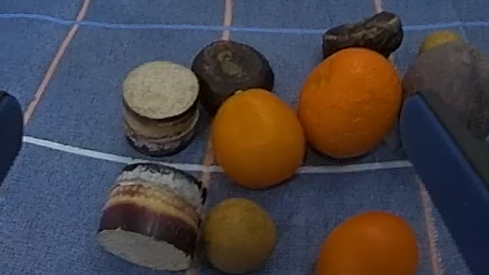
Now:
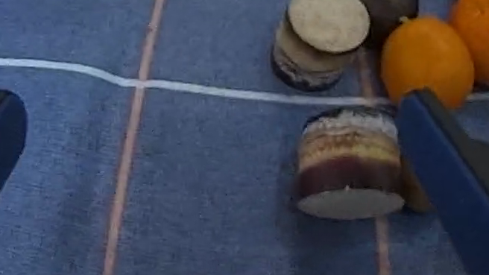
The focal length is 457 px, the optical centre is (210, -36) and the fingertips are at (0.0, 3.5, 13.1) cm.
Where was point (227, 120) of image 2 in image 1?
[72, 173]
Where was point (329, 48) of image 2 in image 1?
[151, 115]
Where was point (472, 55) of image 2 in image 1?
[303, 127]
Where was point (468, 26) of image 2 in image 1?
[305, 99]
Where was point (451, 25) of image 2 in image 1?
[295, 99]
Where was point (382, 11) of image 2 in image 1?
[223, 86]
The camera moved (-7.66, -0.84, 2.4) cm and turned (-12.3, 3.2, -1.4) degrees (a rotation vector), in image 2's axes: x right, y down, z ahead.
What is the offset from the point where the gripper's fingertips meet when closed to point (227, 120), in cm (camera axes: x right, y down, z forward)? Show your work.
Same point in image 1: (72, 173)
Lens distortion: too large to triangulate
Depth ~ 16.2 cm
Right of the camera ~ 0.6 cm
Down from the camera ~ 5.8 cm
Offset = (right, down, depth) - fingertips = (0.6, 5.8, 16.2) - (0.0, 3.5, 13.1) = (0.6, 2.3, 3.1) cm
Between the fingers? no
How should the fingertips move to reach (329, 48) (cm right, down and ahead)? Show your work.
Same point in image 1: (151, 115)
Lens distortion: small
With the camera's turn undone = (151, 115) rotated by (12.3, -3.2, 1.4) degrees = (126, 11)
Shift in x = 126 - 329 = -203 px
Pixels from centre = 126 - 210 = -84 px
Depth = (focal length * move right - pixels from centre * move ahead) / shift = (457 * (-7.66) - (-84) * 2.4) / (-203) = (-3500.62 - (-201.6)) / (-203) = -3299.02 / (-203) = 16.3 cm
Right of the camera ~ 4.4 cm
Down from the camera ~ 3.1 cm
Offset = (right, down, depth) - fingertips = (4.4, 3.1, 16.3) - (0.0, 3.5, 13.1) = (4.4, -0.4, 3.2) cm
Between the fingers? no
